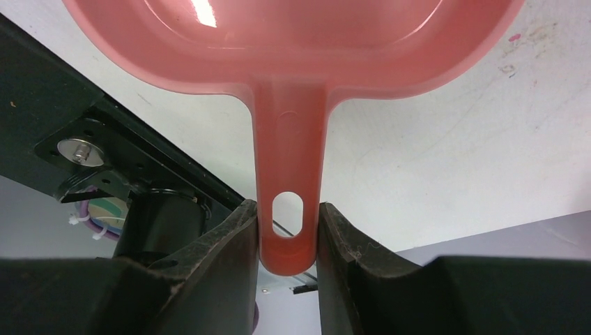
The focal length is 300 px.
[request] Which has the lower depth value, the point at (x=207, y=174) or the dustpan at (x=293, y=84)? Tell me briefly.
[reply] The dustpan at (x=293, y=84) sits closer.
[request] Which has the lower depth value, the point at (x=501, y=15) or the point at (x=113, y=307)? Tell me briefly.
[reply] The point at (x=113, y=307) sits closer.
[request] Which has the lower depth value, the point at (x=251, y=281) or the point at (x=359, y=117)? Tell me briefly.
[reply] The point at (x=251, y=281) sits closer.
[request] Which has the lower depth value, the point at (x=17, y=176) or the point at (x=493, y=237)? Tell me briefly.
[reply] The point at (x=17, y=176) sits closer.
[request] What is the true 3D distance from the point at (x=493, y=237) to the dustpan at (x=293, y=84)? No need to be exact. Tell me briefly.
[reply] About 37 cm, straight-line.
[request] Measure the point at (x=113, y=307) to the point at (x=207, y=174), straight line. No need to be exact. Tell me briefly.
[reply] Approximately 23 cm.
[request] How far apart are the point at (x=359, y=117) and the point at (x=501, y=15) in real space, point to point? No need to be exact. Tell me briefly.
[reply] Just about 11 cm.
